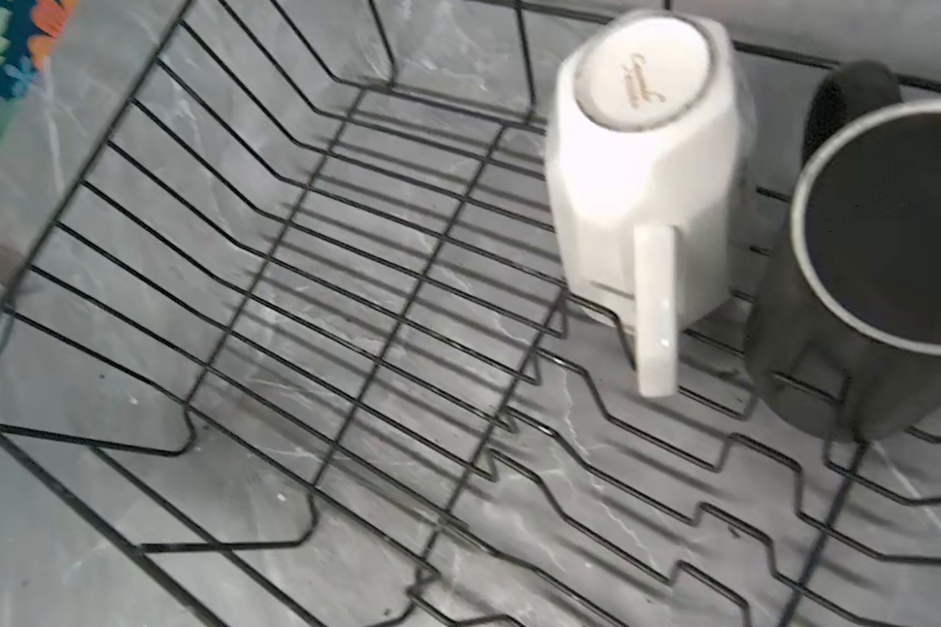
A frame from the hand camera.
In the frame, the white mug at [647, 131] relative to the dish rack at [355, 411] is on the right.
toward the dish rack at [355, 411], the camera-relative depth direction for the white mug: farther
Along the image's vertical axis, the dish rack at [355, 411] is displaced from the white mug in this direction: down.
